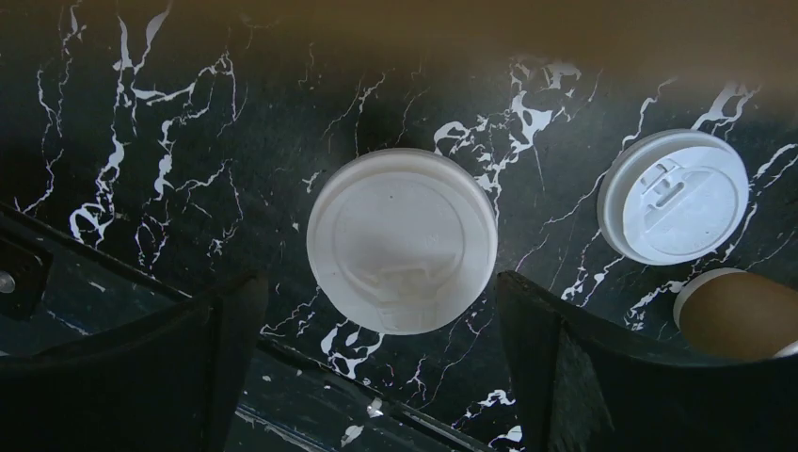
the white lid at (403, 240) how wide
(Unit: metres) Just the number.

0.086

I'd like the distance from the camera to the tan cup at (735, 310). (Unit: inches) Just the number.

9.5

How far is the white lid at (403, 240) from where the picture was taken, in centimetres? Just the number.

18.0

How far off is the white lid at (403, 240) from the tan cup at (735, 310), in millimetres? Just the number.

214

